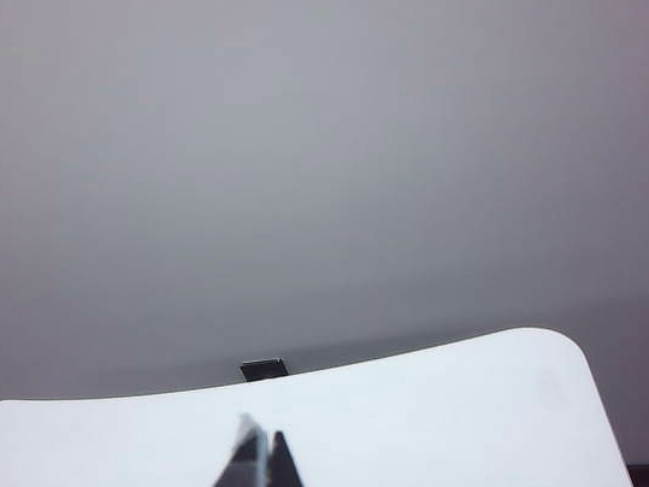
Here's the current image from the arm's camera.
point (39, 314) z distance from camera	107.4 cm
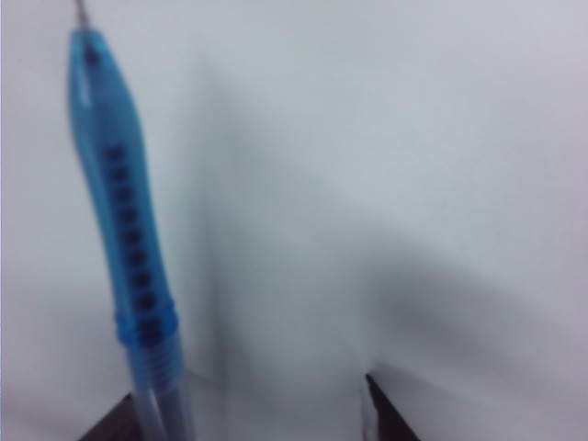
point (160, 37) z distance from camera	8.2 cm
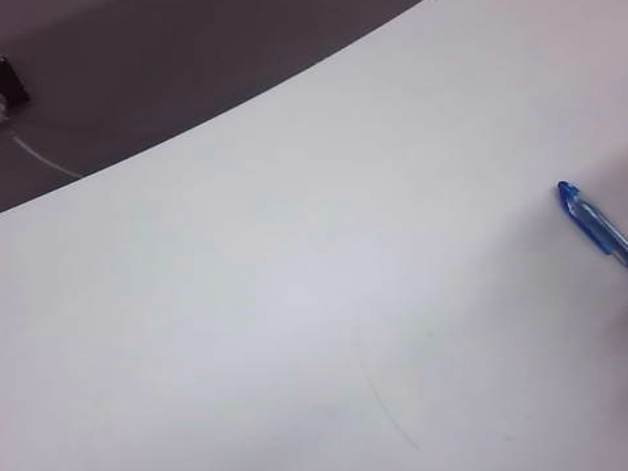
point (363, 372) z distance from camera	33.2 cm
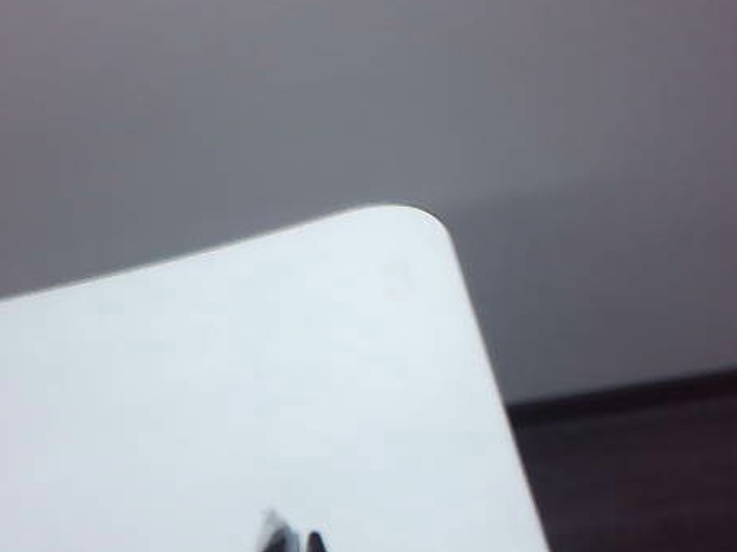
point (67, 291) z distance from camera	47.9 cm
